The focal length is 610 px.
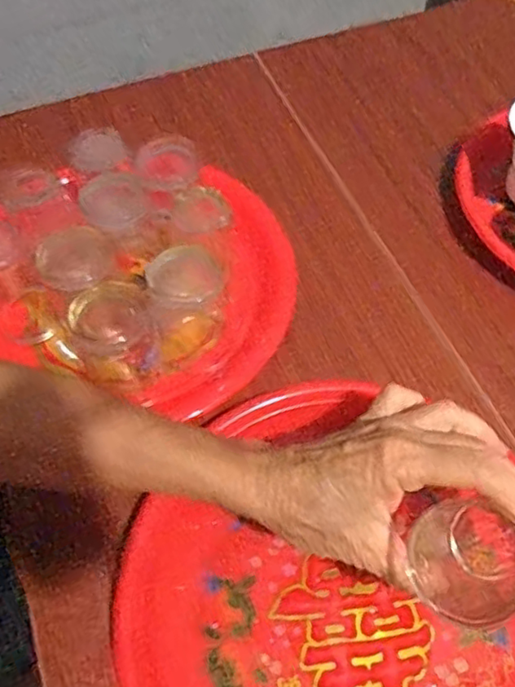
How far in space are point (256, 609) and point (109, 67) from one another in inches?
28.89

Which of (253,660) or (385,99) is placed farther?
(385,99)

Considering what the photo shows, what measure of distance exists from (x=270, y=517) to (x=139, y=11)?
720mm

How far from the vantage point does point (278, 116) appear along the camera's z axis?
617mm

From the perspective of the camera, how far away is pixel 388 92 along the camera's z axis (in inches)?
28.57

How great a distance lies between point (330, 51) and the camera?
678 mm

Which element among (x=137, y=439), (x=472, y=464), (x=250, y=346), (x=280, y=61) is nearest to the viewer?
(x=472, y=464)

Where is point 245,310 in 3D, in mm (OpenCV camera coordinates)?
(-8, -25, 450)

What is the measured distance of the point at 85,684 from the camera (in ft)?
1.152

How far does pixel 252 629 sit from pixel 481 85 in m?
0.666

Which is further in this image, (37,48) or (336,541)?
(37,48)

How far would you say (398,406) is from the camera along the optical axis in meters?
0.344

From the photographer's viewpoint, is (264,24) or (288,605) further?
(264,24)

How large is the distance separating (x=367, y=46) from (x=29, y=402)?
1.894ft

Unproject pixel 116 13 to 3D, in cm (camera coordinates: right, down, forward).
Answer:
(-17.6, -41.7, 77.3)

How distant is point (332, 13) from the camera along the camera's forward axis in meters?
0.875

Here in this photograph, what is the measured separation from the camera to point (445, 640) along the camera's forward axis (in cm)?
34.8

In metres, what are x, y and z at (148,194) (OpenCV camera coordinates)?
(-0.079, -0.110, 0.451)

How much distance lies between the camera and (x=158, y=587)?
367mm

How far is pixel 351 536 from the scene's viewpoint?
0.967 feet

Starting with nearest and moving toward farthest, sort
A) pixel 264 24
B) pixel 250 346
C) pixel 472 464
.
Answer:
pixel 472 464 → pixel 250 346 → pixel 264 24

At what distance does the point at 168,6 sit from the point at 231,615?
0.740m

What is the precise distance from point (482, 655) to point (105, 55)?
2.632 feet
